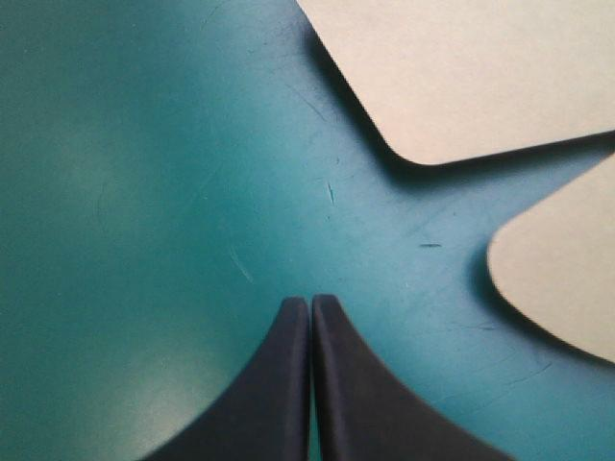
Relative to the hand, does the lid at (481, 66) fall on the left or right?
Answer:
Right.
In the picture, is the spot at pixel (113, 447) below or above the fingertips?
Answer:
Below.
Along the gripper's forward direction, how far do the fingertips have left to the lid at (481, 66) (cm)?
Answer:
14.2cm.
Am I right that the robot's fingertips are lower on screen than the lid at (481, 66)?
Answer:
Yes.
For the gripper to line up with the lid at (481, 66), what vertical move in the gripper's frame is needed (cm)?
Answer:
5.3cm up.
